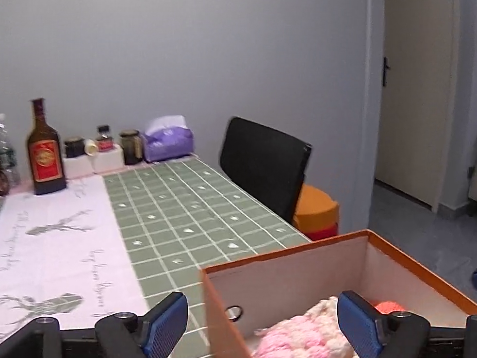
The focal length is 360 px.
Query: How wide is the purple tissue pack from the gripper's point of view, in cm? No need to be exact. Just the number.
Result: 16
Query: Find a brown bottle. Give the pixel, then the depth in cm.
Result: (45, 155), 81 cm
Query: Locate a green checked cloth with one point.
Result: (183, 218)
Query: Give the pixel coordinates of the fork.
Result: not in view
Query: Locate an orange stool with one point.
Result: (317, 209)
